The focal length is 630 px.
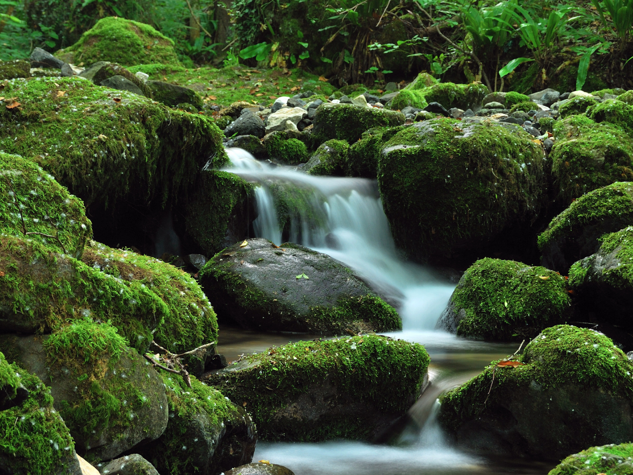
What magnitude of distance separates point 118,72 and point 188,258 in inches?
169

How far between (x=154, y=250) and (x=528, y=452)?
14.5ft

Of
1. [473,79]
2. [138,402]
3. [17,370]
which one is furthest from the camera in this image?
[473,79]

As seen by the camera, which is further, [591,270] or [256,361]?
[591,270]

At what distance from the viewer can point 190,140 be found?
610 centimetres

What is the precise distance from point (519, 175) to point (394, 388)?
12.9ft

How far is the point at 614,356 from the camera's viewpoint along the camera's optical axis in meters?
3.53

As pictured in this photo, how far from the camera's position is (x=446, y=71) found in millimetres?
13217

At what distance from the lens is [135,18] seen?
1775cm

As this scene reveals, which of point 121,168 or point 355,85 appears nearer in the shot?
point 121,168

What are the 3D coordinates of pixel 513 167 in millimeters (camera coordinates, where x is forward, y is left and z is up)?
(6936, -2123, 759)

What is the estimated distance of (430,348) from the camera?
17.1 feet

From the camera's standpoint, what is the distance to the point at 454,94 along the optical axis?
1106 cm

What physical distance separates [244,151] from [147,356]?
5.85 metres

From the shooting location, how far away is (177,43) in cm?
1919

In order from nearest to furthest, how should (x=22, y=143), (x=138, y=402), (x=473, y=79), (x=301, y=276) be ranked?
(x=138, y=402)
(x=22, y=143)
(x=301, y=276)
(x=473, y=79)

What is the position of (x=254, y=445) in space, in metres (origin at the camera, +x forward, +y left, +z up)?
(3.19, 0.32, -1.06)

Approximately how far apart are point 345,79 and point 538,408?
11.3 m

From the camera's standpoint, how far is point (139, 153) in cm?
539

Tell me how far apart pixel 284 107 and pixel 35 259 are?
8.68 metres

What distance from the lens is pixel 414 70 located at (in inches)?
548

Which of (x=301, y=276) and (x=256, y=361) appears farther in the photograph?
(x=301, y=276)

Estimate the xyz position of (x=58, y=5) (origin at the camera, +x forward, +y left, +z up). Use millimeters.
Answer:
(17249, 7220, 6474)
